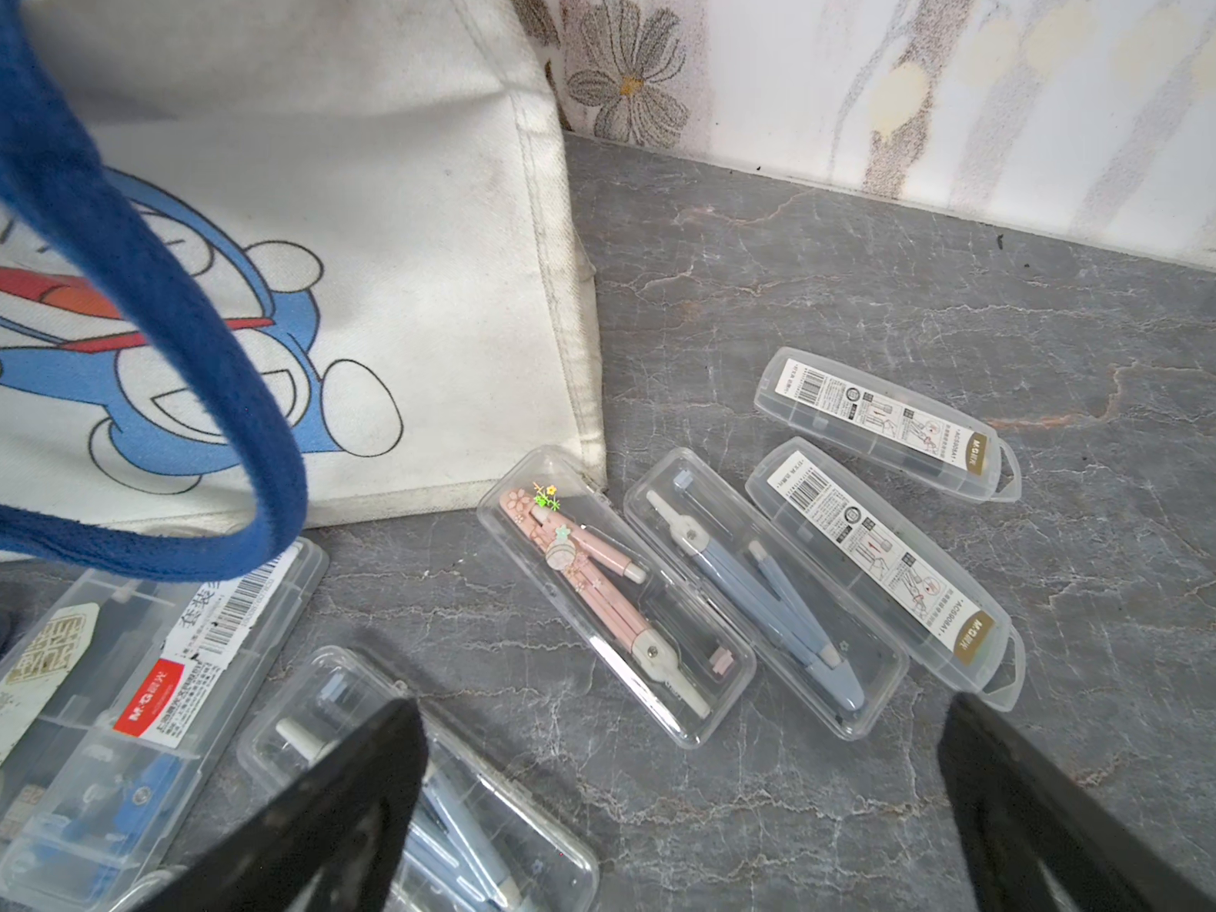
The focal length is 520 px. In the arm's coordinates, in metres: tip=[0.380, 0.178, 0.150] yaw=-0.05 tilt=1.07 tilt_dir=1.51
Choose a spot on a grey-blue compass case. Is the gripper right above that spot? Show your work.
Grey-blue compass case: pixel (762, 597)
Spot straight below the gripper: (668, 782)
Error right in the image: about 0.043 m
Error up in the image: about 0.067 m
Image right, in the arm's axes = (cos(yaw), sin(yaw)) = (cos(-0.05), sin(-0.05)) = (0.999, -0.050)
Image up, in the arm's axes = (-sin(yaw), cos(yaw)) = (0.050, 0.999)
Move = error right * image right + error up * image up = 0.043 * (0.999, -0.050) + 0.067 * (0.050, 0.999) = (0.046, 0.065) m
Target = tip + move = (0.380, 0.178) + (0.046, 0.065) = (0.426, 0.243) m
Length of the move = sqrt(0.046^2 + 0.065^2) = 0.080 m
Lined up (within 0.02 m)? 0.080 >= 0.02, so no
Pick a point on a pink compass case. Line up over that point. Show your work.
Pink compass case: pixel (615, 604)
Spot straight below the gripper: (668, 782)
Error right in the image: about -0.024 m
Error up in the image: about 0.062 m
Image right, in the arm's axes = (cos(yaw), sin(yaw)) = (cos(-0.05), sin(-0.05)) = (0.999, -0.050)
Image up, in the arm's axes = (-sin(yaw), cos(yaw)) = (0.050, 0.999)
Move = error right * image right + error up * image up = -0.024 * (0.999, -0.050) + 0.062 * (0.050, 0.999) = (-0.021, 0.063) m
Target = tip + move = (0.380, 0.178) + (-0.021, 0.063) = (0.359, 0.241) m
Length of the move = sqrt((-0.021)^2 + 0.063^2) = 0.066 m
Lined up already (within 0.02 m)? 0.066 >= 0.02, so no
